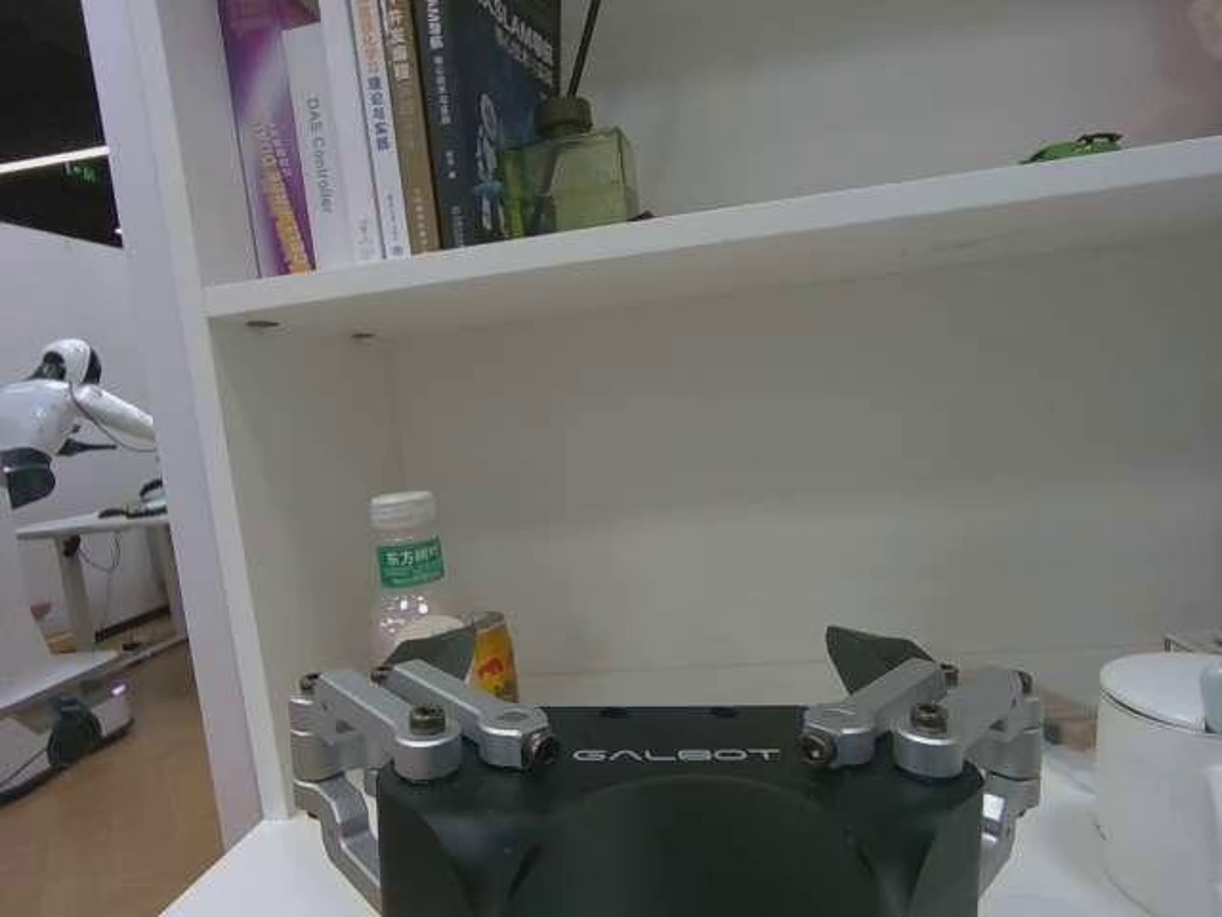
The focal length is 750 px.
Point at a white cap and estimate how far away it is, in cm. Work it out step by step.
Position in the image: (413, 507)
Opposite edges: (370, 513), (435, 506)
Span in pixels = sqrt((435 - 370)**2 + (513 - 506)**2) = 65 px
Real span ~ 4.0 cm
Depth = focal length * real span / span in pixels = 750 * 4.0 / 65 = 46.2 cm
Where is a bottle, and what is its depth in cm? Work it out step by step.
Position in the image: (569, 180)
Opposite edges: (504, 170), (632, 156)
Span in pixels = sqrt((632 - 504)**2 + (170 - 156)**2) = 129 px
Real span ~ 9.1 cm
Depth = focal length * real span / span in pixels = 750 * 9.1 / 129 = 52.9 cm
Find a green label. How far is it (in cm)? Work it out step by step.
Position in the image: (405, 564)
Opposite edges: (381, 569), (441, 559)
Span in pixels = sqrt((441 - 381)**2 + (569 - 559)**2) = 61 px
Real span ~ 3.8 cm
Depth = focal length * real span / span in pixels = 750 * 3.8 / 61 = 46.7 cm
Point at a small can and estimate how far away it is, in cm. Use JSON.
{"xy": [493, 669], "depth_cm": 55.9}
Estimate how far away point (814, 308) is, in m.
0.62
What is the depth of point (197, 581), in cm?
75.9
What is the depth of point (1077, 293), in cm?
59.1
